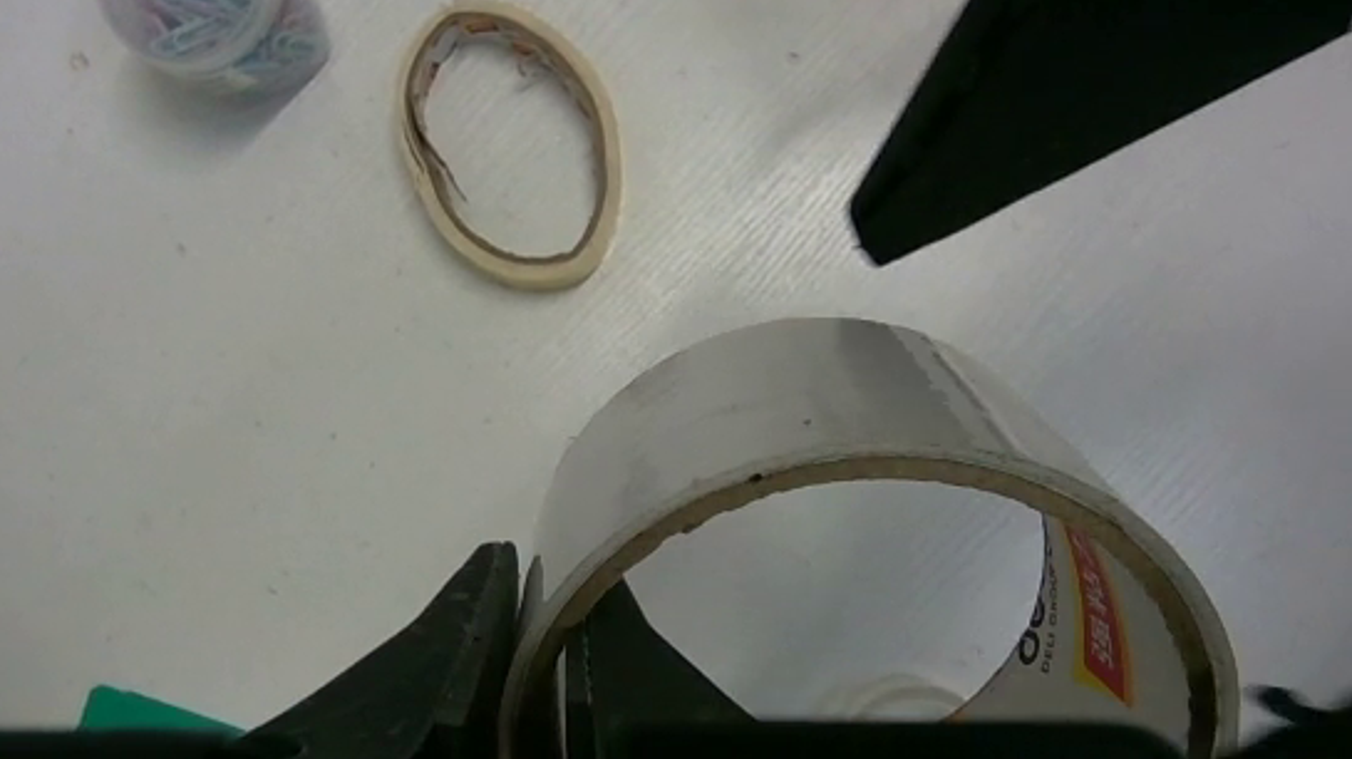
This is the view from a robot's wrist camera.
The tape roll at 465,21 — how wide is it in reality?

The tape roll at 465,21: about 7.6 centimeters.

What's the depth to the tape roll at 465,21?

I'd estimate 34.7 centimeters.

